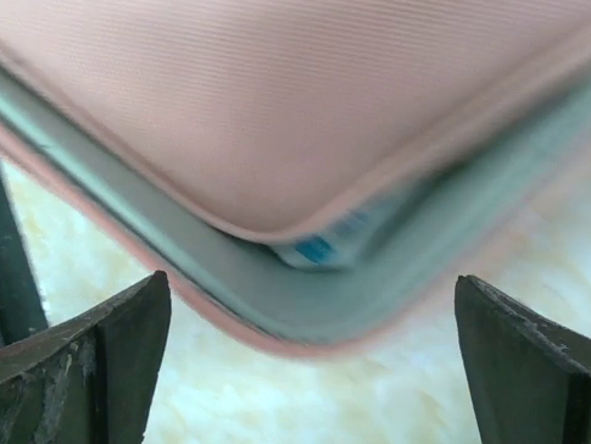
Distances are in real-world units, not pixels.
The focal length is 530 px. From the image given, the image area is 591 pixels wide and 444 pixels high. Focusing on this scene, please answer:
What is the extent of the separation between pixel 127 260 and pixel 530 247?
188 millimetres

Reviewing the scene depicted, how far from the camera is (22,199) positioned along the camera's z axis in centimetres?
25.4

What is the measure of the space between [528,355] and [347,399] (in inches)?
6.91

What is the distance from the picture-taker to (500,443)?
0.368 ft

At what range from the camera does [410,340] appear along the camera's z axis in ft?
0.82

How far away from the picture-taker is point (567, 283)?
237mm

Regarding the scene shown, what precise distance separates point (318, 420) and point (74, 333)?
18.8 cm

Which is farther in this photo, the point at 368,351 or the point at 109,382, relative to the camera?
the point at 368,351

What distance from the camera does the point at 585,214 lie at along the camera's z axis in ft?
0.75

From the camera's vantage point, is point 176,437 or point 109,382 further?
point 176,437

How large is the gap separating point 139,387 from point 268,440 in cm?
16.2

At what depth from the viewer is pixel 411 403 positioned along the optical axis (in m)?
0.26

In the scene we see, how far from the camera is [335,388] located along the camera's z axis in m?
0.26

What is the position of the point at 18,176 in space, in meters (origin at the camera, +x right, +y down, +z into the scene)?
(-0.128, -0.021, 0.252)

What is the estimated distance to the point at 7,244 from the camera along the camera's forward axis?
0.861ft

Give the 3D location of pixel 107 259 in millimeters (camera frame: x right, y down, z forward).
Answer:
(-89, 18, 256)

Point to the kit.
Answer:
(296, 78)

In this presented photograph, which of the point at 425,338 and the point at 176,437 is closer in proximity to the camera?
the point at 425,338
